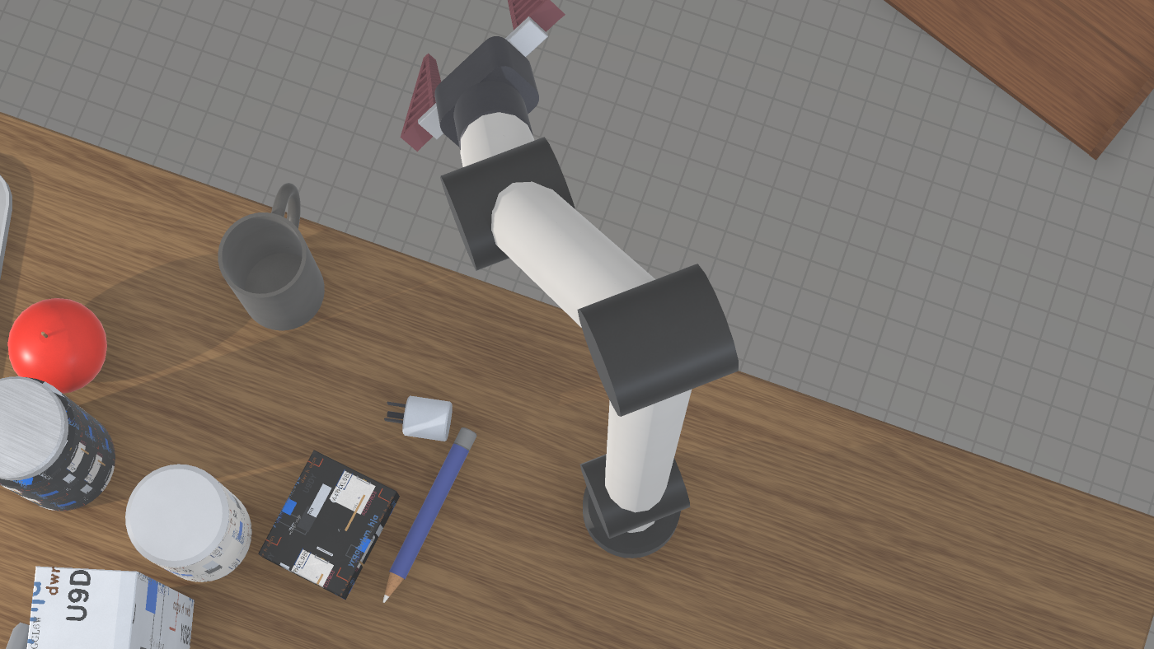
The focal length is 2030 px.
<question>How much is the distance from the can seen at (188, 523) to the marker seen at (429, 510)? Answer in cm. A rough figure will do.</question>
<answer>19 cm</answer>
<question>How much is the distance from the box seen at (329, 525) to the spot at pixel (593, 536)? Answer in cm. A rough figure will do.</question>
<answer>20 cm</answer>
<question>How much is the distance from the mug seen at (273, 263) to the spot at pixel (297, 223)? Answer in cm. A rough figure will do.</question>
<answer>4 cm</answer>
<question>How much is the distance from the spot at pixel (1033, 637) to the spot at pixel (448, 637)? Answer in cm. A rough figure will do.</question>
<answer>44 cm</answer>
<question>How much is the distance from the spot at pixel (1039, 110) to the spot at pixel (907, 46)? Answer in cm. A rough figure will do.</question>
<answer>18 cm</answer>
